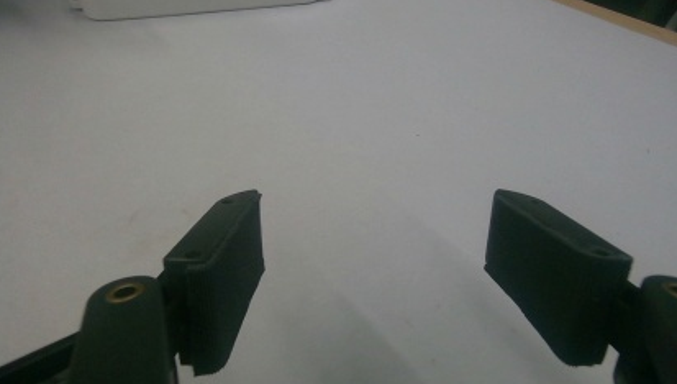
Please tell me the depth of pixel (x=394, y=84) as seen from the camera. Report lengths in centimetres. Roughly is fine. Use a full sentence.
Pixel (x=394, y=84) lies at roughly 25cm from the camera.

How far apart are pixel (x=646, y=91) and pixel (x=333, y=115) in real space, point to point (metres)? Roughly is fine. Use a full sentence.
distance from pixel (x=646, y=91) to pixel (x=333, y=115) is roughly 0.24m

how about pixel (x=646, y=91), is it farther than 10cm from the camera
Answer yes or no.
Yes.

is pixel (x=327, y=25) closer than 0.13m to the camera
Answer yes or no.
No.

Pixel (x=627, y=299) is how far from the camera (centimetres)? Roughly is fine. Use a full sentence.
Pixel (x=627, y=299) is at a depth of 7cm.

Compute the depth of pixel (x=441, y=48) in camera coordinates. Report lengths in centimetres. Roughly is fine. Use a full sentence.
The z-distance from the camera to pixel (x=441, y=48) is 29cm.

